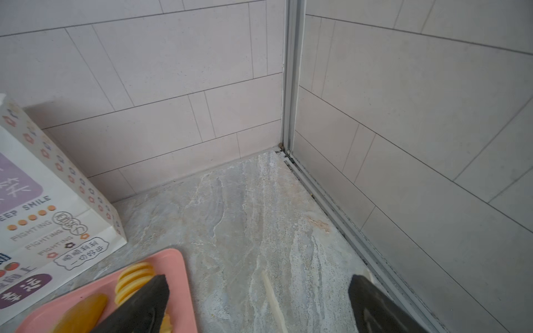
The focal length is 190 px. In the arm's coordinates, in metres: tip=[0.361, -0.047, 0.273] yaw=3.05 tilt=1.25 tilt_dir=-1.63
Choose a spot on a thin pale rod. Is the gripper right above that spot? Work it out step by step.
Thin pale rod: pixel (272, 297)
Where the gripper would land: below the picture
Error right in the picture ≈ 0.004 m
Error up in the picture ≈ 0.062 m
Picture right, in the arm's axes = (cos(yaw), sin(yaw)) = (cos(3.05), sin(3.05)) = (-0.996, 0.091)
Picture up, in the arm's axes = (-sin(yaw), cos(yaw)) = (-0.091, -0.996)
Move = error right · picture right + error up · picture up = 0.004 · (-0.996, 0.091) + 0.062 · (-0.091, -0.996) = (-0.010, -0.061) m
Target = tip + move = (0.361, -0.047) + (-0.010, -0.061) = (0.351, -0.108) m
Length of the move = √((-0.010)² + (-0.061)²) = 0.062 m
Lined up (within 0.02 m)? 0.062 ≥ 0.02, so no
